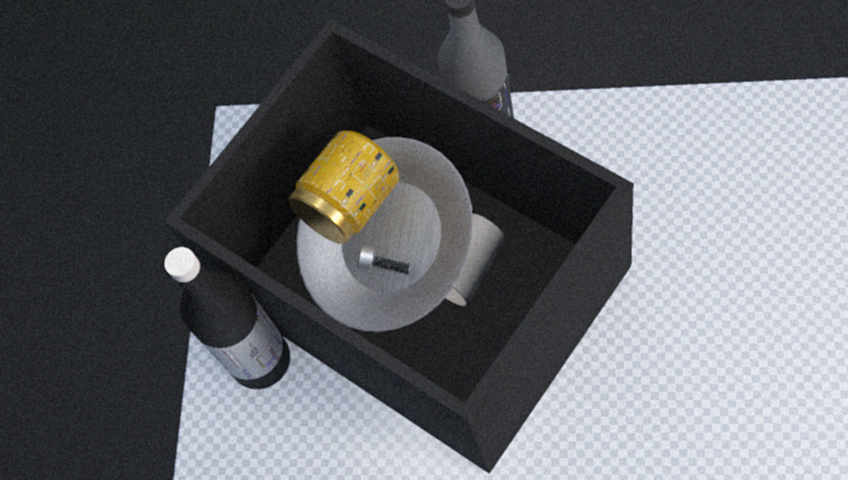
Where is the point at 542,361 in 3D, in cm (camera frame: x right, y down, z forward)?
(12.7, 13.1, 132.6)

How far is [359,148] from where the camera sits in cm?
134.5

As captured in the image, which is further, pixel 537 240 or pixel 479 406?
pixel 537 240

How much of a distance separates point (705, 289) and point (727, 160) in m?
0.172

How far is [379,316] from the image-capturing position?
1.379 metres

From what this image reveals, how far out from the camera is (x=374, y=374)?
1304 millimetres

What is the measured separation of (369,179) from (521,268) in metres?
0.245

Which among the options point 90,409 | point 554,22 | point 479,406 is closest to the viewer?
point 479,406

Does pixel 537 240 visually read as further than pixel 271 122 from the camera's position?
Yes

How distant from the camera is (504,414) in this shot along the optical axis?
51.26 inches

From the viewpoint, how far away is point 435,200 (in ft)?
4.563

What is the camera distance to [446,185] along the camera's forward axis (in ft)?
4.520

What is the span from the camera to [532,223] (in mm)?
1502

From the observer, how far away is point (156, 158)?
2461 mm

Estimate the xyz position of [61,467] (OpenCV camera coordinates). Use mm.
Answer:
(-653, 410, 2223)

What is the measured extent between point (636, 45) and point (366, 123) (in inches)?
38.77

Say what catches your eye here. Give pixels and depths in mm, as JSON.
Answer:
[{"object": "plate", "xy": [402, 233], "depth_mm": 1402}, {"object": "jar", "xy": [344, 186], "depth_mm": 1331}]

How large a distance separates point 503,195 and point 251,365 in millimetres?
365
